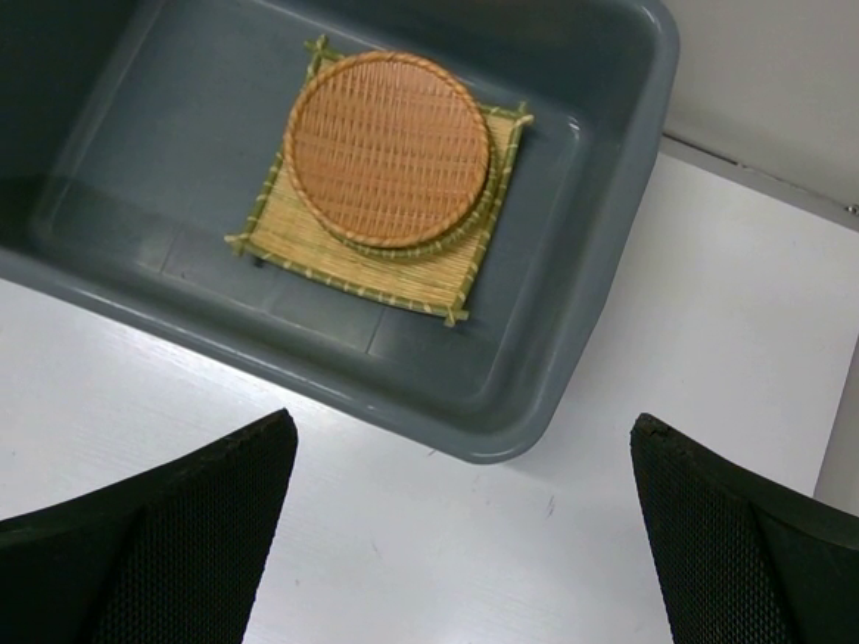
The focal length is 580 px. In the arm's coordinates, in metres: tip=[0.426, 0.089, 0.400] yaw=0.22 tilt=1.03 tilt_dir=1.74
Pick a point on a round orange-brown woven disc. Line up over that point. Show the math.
Round orange-brown woven disc: pixel (388, 151)
Going straight down, the gripper lands at: (451, 433)
Offset right in the image ≈ -0.058 m
Offset up in the image ≈ 0.252 m
Image right, in the arm's axes = (cos(yaw), sin(yaw)) = (cos(0.22), sin(0.22)) = (0.976, 0.218)
Image up, in the arm's axes = (-sin(yaw), cos(yaw)) = (-0.218, 0.976)
Move = offset right * image right + offset up * image up = -0.058 * (0.976, 0.218) + 0.252 * (-0.218, 0.976) = (-0.112, 0.233) m
Target = tip + move = (0.426, 0.089) + (-0.112, 0.233) = (0.314, 0.322) m
Distance to move = sqrt((-0.112)^2 + 0.233^2) = 0.259 m
Lined up before moving (within 0.02 m)? 0.259 >= 0.02, so no
